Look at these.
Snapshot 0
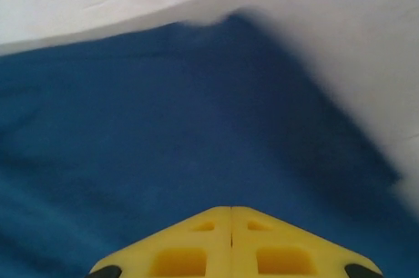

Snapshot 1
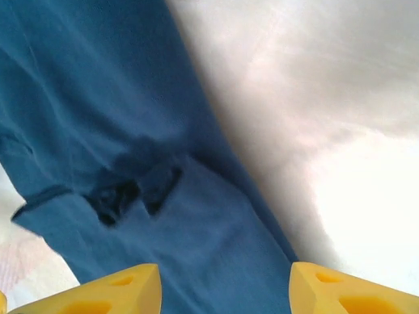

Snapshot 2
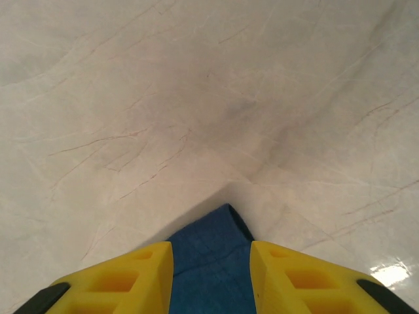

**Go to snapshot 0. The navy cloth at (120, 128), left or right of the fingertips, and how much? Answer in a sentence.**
The left/right gap between the gripper fingers and the navy cloth at (120, 128) measures 4.8 cm to the left.

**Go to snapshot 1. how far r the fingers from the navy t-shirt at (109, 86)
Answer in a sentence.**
From the fingertips, the distance to the navy t-shirt at (109, 86) comes to 9.8 cm.

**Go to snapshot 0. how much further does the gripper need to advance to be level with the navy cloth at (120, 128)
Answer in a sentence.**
Counting only the direction the gripper points, the navy cloth at (120, 128) is ahead of the jaw tips by 6.8 cm.

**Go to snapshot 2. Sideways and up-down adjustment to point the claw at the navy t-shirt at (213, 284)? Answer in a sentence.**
Along its own axes, the gripper should go toward the navy t-shirt at (213, 284) by 0.2 cm to the right and 4.6 cm down.

